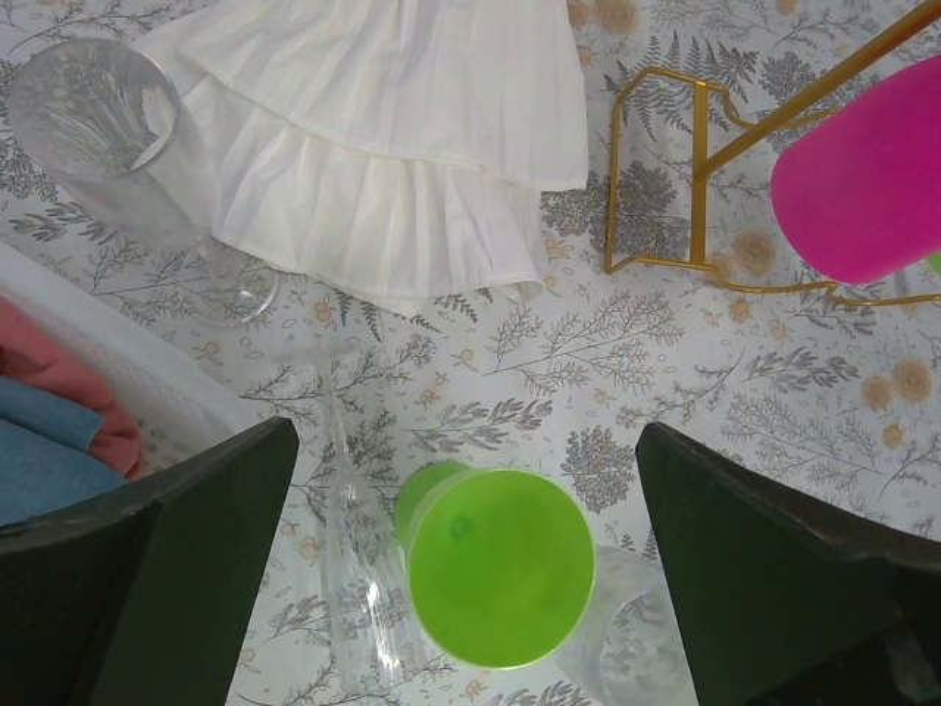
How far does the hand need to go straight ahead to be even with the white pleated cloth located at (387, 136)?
0.28 m.

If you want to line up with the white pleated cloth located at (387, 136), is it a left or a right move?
Left.

